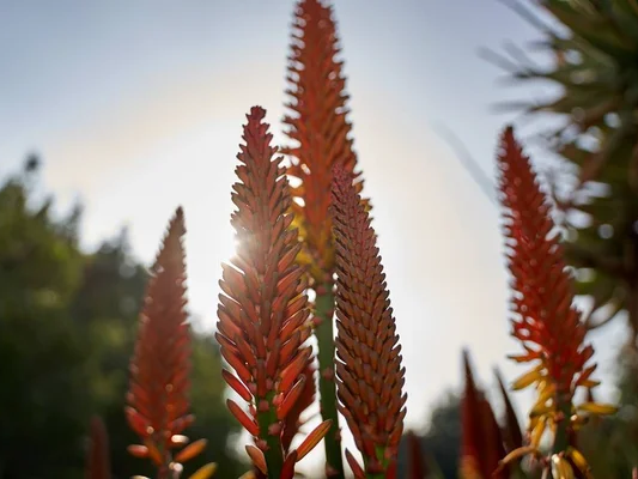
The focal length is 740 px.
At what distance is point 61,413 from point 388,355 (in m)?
29.2

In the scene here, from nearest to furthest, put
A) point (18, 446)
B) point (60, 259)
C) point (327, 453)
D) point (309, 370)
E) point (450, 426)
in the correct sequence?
point (327, 453) → point (309, 370) → point (18, 446) → point (60, 259) → point (450, 426)

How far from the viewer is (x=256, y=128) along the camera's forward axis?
794 mm

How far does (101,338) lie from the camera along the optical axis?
99.1 feet

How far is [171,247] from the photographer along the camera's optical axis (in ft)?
3.85

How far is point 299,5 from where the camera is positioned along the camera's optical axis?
1210mm

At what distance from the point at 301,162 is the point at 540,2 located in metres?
5.06

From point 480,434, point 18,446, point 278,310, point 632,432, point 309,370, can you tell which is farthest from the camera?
point 18,446

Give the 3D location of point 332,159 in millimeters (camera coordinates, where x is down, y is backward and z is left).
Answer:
(-112, -1033, -18)

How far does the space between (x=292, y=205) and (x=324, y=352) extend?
0.21 m

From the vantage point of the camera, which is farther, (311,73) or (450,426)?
(450,426)

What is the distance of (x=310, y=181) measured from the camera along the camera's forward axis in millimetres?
1026

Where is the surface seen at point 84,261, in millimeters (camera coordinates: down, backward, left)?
(1045, -34634, 11077)

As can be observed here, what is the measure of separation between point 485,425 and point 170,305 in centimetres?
58

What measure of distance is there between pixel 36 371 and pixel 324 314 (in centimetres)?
3001

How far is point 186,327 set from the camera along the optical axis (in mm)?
1137

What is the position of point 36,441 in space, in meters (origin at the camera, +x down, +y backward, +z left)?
(7.50, -27.25, 10.50)

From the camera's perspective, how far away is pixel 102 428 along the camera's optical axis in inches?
51.2

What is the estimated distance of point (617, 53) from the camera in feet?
18.9

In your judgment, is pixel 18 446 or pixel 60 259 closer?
pixel 18 446

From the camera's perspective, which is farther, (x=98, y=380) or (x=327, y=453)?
(x=98, y=380)

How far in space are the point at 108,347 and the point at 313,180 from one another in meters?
32.7

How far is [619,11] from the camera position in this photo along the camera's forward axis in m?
5.61
